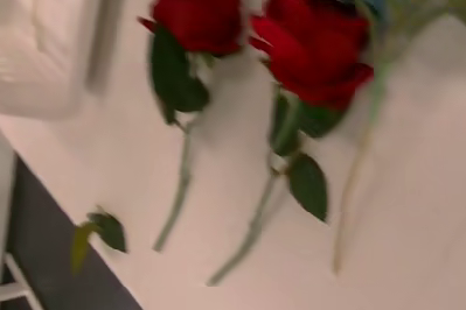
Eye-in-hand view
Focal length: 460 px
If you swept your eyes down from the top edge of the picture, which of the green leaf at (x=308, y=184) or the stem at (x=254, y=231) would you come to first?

The green leaf

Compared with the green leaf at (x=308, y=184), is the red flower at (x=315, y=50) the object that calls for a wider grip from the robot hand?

Yes

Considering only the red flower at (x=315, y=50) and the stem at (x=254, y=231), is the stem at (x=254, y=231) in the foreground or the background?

The background

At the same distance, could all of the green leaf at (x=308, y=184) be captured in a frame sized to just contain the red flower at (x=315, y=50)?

Yes

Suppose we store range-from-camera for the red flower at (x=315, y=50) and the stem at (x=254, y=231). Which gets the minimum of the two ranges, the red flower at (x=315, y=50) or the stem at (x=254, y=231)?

The red flower

